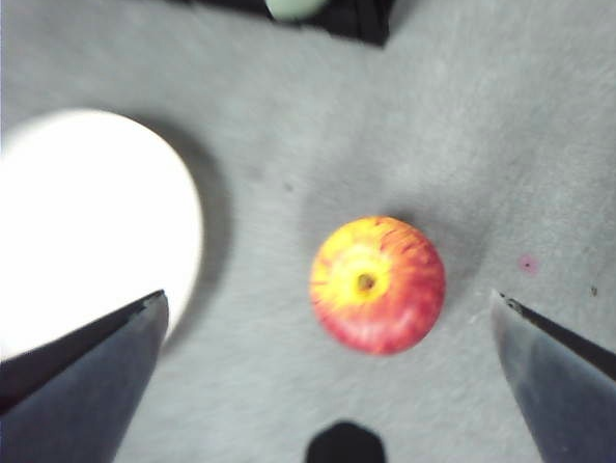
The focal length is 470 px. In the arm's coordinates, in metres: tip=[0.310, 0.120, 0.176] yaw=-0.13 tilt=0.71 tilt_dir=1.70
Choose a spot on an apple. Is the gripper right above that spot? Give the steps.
Apple: pixel (379, 284)
Spot straight below the gripper: (382, 326)
Gap right in the picture ≈ -0.002 m
Gap up in the picture ≈ 0.020 m
Picture right, in the arm's axes = (cos(yaw), sin(yaw)) = (cos(-0.13), sin(-0.13)) = (0.992, -0.130)
Picture up, in the arm's axes = (-sin(yaw), cos(yaw)) = (0.130, 0.992)
Move = gap right × picture right + gap up × picture up = -0.002 × (0.992, -0.130) + 0.020 × (0.130, 0.992) = (0.001, 0.020) m
Goal = tip + move = (0.310, 0.120) + (0.001, 0.020) = (0.311, 0.140) m
Distance to move = √(0.001² + 0.020²) = 0.02002 m
Lined up (within 0.02 m)? 0.02002 ≥ 0.02, so no
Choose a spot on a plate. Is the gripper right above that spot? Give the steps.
Plate: pixel (88, 224)
Spot straight below the gripper: (382, 326)
Gap right in the picture ≈ -0.218 m
Gap up in the picture ≈ 0.076 m
Picture right, in the arm's axes = (cos(yaw), sin(yaw)) = (cos(-0.13), sin(-0.13)) = (0.992, -0.130)
Picture up, in the arm's axes = (-sin(yaw), cos(yaw)) = (0.130, 0.992)
Move = gap right × picture right + gap up × picture up = -0.218 × (0.992, -0.130) + 0.076 × (0.130, 0.992) = (-0.206, 0.104) m
Goal = tip + move = (0.310, 0.120) + (-0.206, 0.104) = (0.104, 0.224) m
Distance to move = √((-0.206)² + 0.104²) = 0.231 m
Lined up (within 0.02 m)? 0.231 ≥ 0.02, so no
